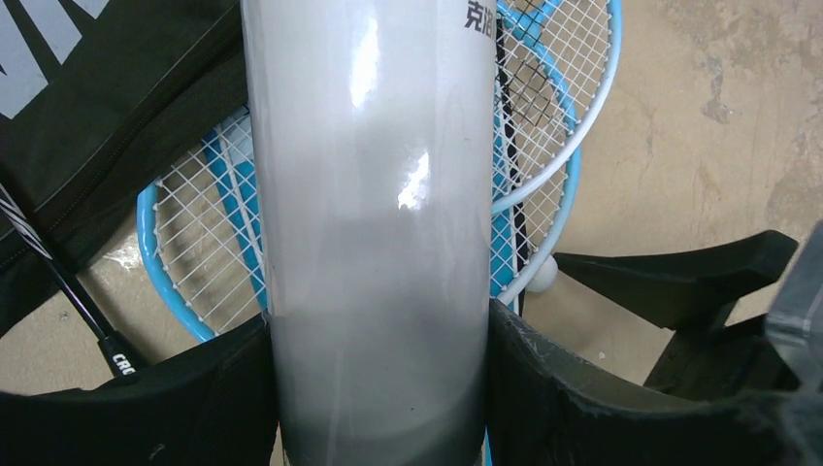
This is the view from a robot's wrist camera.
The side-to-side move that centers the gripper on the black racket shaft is 0.122 m left.
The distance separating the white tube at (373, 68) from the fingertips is 0.089 m.
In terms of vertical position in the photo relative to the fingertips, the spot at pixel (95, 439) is further down.
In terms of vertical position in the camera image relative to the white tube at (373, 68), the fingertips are further down.
